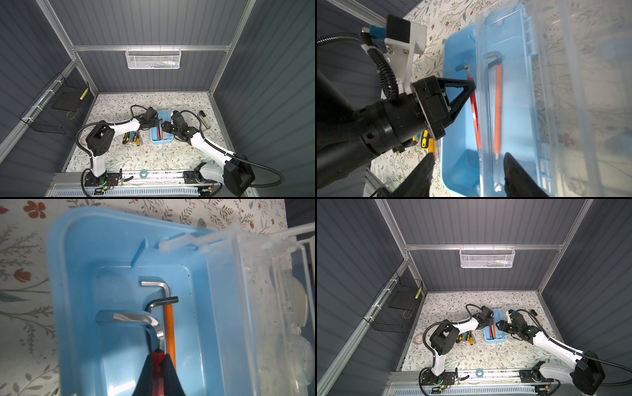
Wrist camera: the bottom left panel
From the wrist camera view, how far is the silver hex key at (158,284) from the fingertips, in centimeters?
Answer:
roughly 8.4 centimeters
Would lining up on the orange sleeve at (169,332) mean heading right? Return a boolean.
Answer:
true
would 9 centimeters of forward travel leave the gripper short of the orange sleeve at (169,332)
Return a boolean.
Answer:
false
